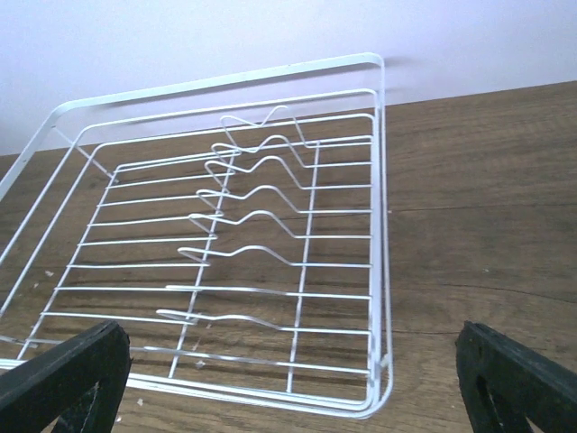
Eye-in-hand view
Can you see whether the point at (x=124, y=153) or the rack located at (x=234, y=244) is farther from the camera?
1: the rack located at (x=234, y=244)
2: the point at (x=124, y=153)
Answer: 2
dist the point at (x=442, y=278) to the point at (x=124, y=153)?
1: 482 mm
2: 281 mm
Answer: 1
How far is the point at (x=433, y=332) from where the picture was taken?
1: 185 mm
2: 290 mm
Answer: 2
